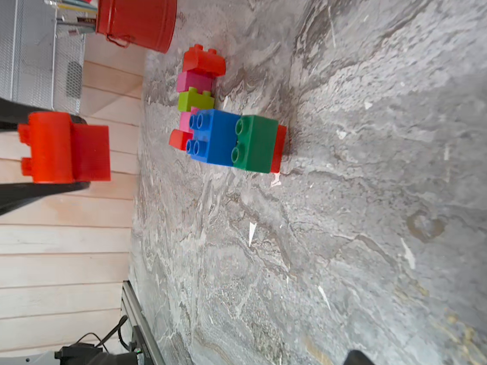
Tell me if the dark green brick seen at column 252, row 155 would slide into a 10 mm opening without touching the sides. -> No.
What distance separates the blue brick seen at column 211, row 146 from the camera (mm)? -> 185
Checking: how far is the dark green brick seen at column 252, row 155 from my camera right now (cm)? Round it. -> 18
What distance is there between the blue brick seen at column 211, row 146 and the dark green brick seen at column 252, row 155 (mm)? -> 27
